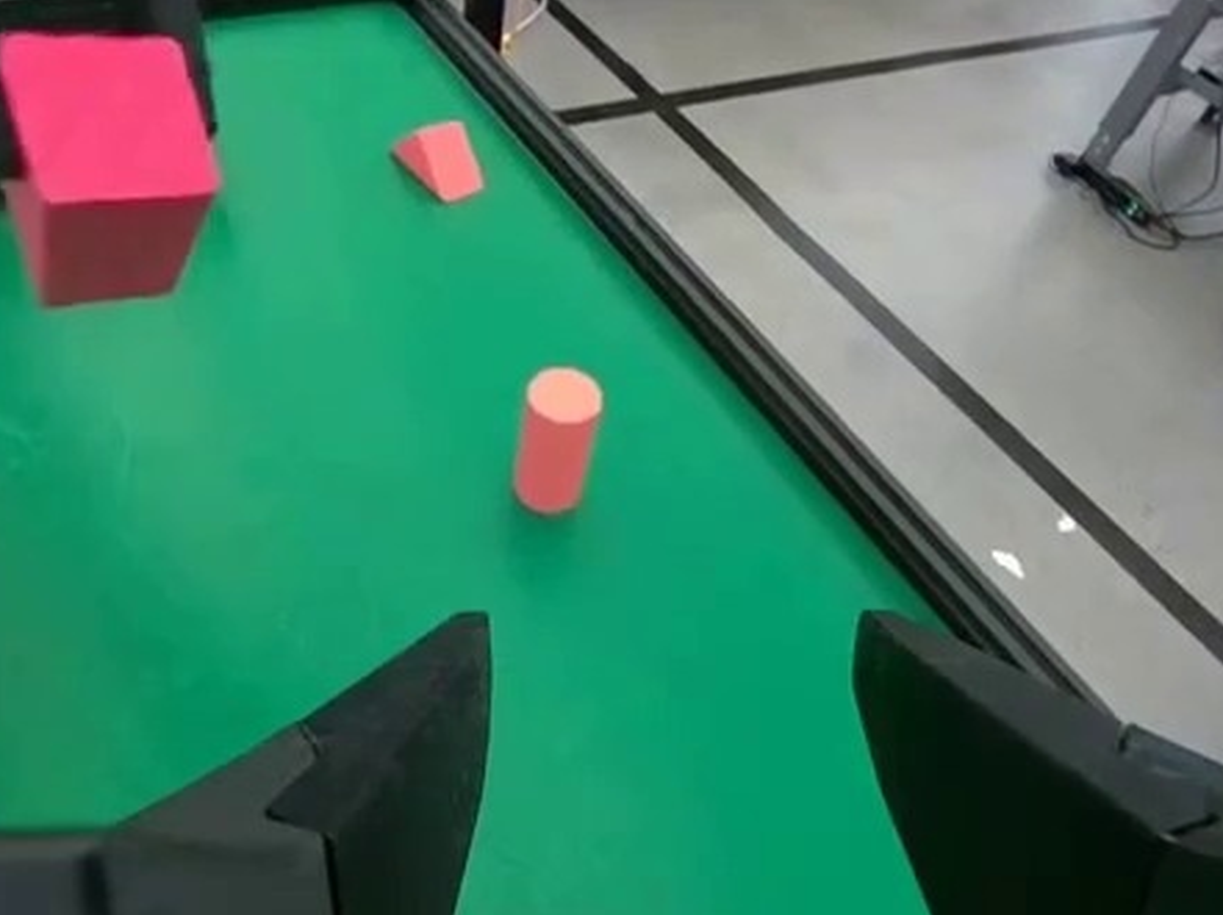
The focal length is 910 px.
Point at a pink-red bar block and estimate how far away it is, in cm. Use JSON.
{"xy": [561, 417], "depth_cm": 34.1}
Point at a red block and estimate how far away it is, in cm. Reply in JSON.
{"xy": [112, 201], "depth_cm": 15.5}
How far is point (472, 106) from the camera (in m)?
0.577
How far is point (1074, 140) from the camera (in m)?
2.563
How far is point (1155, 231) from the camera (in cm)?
231.4
